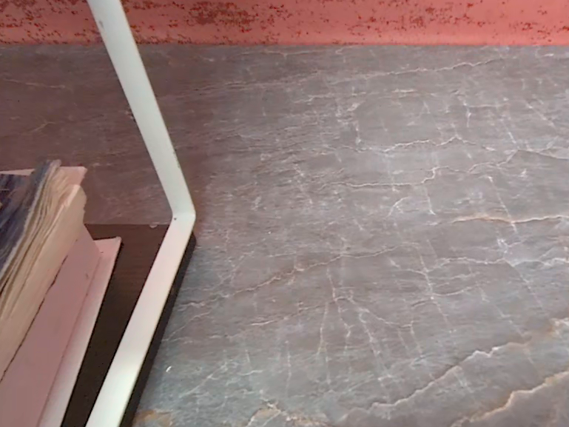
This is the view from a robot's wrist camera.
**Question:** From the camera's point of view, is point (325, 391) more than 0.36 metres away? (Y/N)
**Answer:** N.

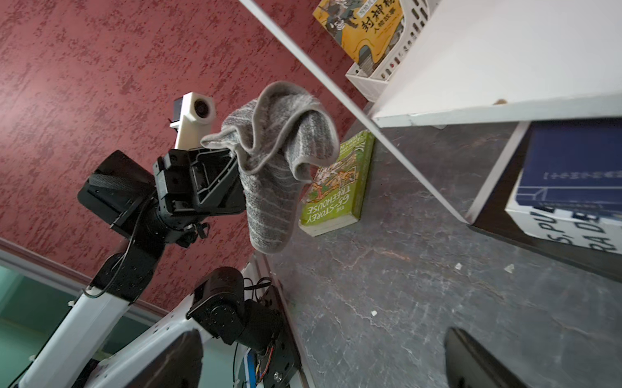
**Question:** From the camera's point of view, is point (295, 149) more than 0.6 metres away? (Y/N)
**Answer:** N.

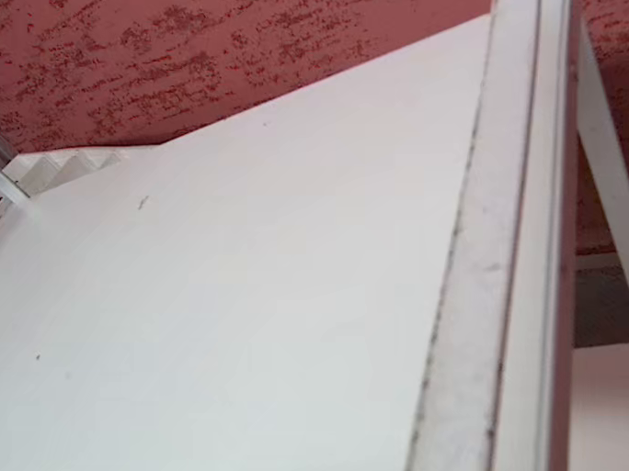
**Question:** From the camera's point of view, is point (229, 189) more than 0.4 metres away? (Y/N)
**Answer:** N.

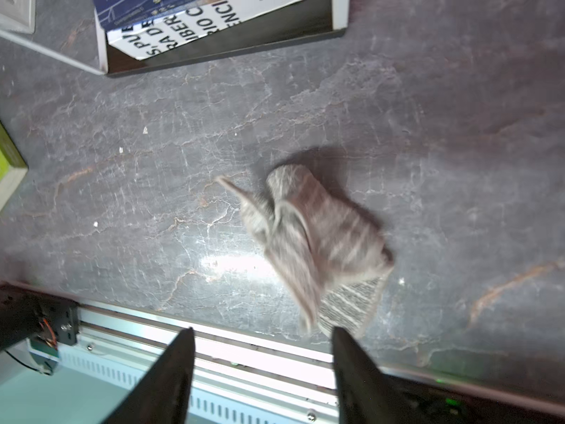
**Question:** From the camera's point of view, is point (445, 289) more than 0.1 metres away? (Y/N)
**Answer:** Y.

